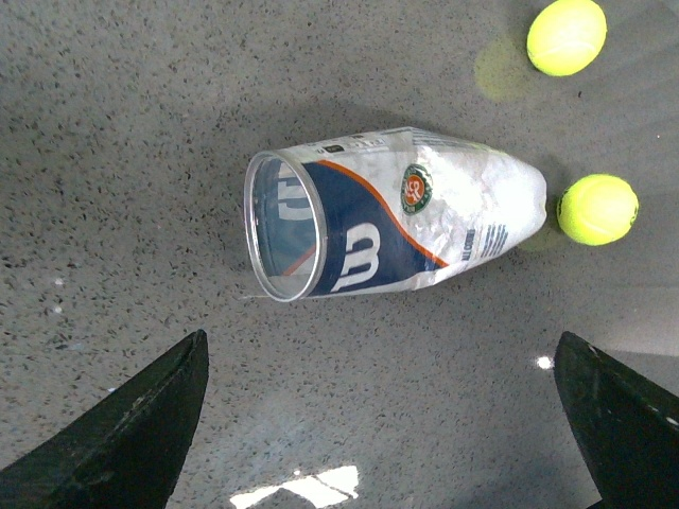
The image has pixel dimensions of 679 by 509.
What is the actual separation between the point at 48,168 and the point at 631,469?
0.753 feet

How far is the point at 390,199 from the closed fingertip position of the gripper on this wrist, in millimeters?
116

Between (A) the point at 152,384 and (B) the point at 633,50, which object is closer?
(A) the point at 152,384

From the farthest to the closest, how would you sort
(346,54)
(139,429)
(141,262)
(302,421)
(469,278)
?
(469,278) → (346,54) → (302,421) → (141,262) → (139,429)

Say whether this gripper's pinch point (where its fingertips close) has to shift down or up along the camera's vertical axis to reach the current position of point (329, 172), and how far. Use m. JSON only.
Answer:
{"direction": "up", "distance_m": 0.060}

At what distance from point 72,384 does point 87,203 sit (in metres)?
0.08

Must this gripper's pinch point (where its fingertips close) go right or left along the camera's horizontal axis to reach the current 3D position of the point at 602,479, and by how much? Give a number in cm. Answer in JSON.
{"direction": "right", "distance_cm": 4.5}

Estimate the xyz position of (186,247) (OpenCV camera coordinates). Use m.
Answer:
(-0.079, -0.007, 0.219)

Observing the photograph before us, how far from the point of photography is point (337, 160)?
193 millimetres

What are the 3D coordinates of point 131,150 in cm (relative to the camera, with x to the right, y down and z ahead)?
(-10.3, -5.5, 20.8)

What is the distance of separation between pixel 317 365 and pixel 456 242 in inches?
4.33

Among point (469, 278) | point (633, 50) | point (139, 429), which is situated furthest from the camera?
point (633, 50)

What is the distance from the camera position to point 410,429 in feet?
0.97

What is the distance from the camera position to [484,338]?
34.6cm

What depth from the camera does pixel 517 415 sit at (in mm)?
363

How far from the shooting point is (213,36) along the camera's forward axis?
237 mm

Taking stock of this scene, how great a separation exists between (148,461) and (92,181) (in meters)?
0.16

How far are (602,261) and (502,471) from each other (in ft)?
0.87

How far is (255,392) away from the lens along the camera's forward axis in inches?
9.24

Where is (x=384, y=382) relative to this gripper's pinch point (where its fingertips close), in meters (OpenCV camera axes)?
(0.022, 0.061, 0.184)

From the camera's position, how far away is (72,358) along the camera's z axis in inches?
7.36

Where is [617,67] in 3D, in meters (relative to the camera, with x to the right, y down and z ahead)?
(0.353, -0.245, 0.531)

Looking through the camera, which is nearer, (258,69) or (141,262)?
(141,262)

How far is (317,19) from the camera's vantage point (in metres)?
0.28

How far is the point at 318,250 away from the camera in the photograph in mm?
179

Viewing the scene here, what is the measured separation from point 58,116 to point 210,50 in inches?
3.47

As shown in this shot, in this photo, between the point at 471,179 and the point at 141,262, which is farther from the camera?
the point at 471,179
